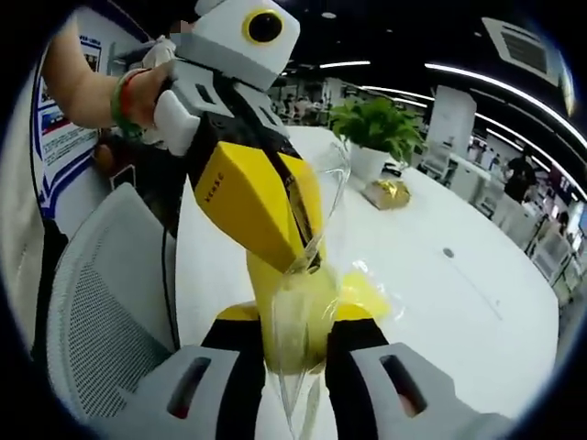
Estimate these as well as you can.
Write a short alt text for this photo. A gripper holds a clear plastic bag over a white table in a busy indoor space, with another gripper device held close by.
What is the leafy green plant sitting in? A white pot
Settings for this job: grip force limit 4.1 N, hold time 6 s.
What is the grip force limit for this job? The grip force limit is 4.1 N.
What depth does the camera see the point located at x=298, y=317 at in inches? Format: JSON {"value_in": 2.8}
Estimate the distance that separates the potted plant located at x=376, y=124 and the gold-wrapped packet located at x=387, y=192. (Unit: inches) Format: JSON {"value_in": 9.6}
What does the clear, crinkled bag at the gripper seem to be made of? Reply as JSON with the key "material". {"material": "plastic"}
Could you check which is nearer to the camera, the potted plant located at x=376, y=124 or point x=287, y=104? Format: JSON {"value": "potted plant located at x=376, y=124"}
What depth would a depth sensor at the camera report for the gold-wrapped packet located at x=387, y=192 in inches? Format: JSON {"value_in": 20.4}
